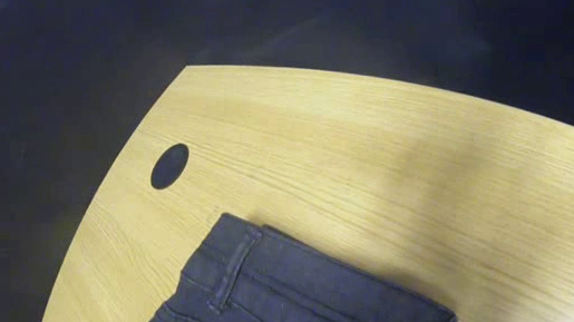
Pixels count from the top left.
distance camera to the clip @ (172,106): not in the image
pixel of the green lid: green lid not found
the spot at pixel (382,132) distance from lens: 256 millimetres
